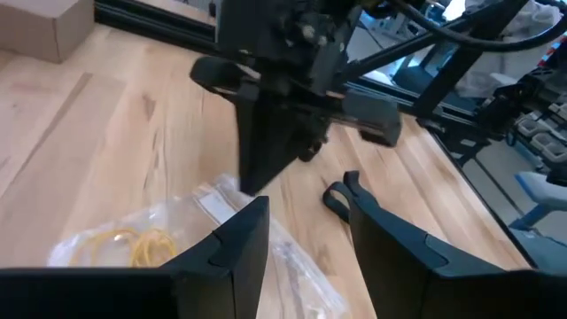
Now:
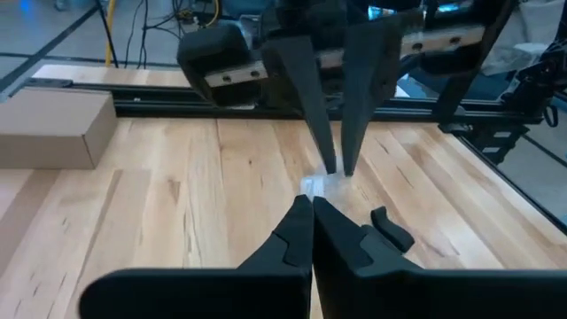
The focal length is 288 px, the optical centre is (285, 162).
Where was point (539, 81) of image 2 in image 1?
[510, 101]
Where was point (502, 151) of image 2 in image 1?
[465, 157]
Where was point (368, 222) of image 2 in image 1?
[340, 180]
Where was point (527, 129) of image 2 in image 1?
[489, 143]
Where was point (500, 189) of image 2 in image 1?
[459, 184]
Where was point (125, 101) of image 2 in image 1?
[108, 7]
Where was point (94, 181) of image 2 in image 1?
[57, 76]
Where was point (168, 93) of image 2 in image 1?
[157, 14]
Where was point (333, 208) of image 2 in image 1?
on the gripper
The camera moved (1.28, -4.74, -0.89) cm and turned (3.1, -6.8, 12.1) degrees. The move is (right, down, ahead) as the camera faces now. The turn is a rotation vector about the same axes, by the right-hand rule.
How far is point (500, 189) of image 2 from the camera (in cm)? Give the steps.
Match in image 1: (459, 184)
Lens distortion: small
Without the rotation = (459, 184) rotated by (-3.1, 6.8, -12.1) degrees = (512, 158)
Shift in y = 158 - 189 = -31 px
Pixels from centre = 158 - 162 = -4 px
Depth = (focal length × move down - pixels from centre × move ahead) / shift = (288 × (-4.74) - (-4) × (-0.89)) / (-31) = (-1365.12 - 3.56) / (-31) = -1368.68 / (-31) = 44.2 cm
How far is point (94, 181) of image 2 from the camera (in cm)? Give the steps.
Match in image 1: (57, 76)
Lens distortion: small
Without the rotation = (57, 76) rotated by (-3.1, 6.8, -12.1) degrees = (100, 140)
Shift in y = 140 - 181 = -41 px
Pixels from centre = 140 - 162 = -22 px
Depth = (focal length × move down - pixels from centre × move ahead) / shift = (288 × (-4.74) - (-22) × (-0.89)) / (-41) = (-1365.12 - 19.58) / (-41) = -1384.7 / (-41) = 33.8 cm
